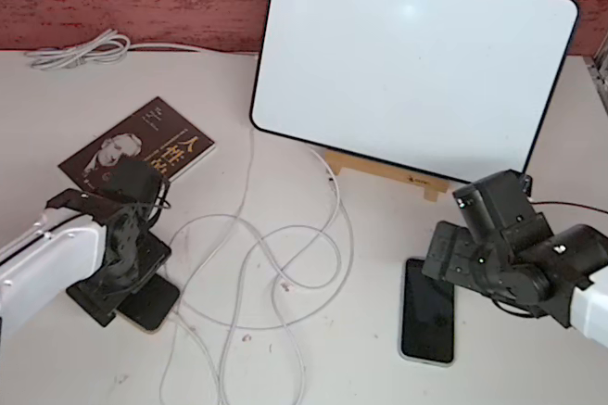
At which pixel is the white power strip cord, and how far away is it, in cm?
(109, 42), 121.1 cm
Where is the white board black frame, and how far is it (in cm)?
(442, 72), 91.7 cm
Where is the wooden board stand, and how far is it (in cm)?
(434, 188), 101.7 cm
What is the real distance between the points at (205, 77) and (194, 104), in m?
0.081
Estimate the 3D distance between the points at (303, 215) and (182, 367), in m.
0.284
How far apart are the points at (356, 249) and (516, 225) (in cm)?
37.1
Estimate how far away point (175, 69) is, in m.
1.232
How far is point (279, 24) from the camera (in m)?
0.998
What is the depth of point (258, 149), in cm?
109.1
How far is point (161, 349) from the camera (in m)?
0.898
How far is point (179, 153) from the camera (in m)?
1.073
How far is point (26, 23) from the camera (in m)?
1.211
